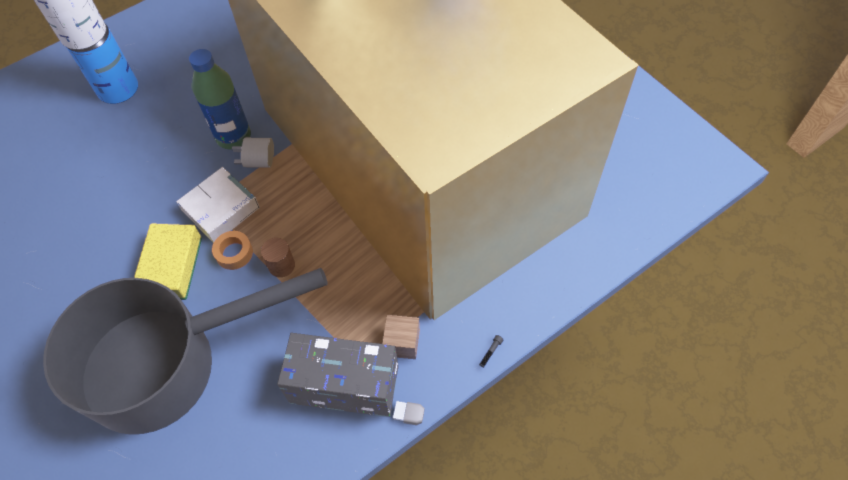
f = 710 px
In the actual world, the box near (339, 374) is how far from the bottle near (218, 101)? 43.0cm
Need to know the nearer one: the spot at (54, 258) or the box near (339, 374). the box near (339, 374)
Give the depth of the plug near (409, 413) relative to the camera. 85.7cm
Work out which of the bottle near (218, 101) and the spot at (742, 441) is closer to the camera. the bottle near (218, 101)
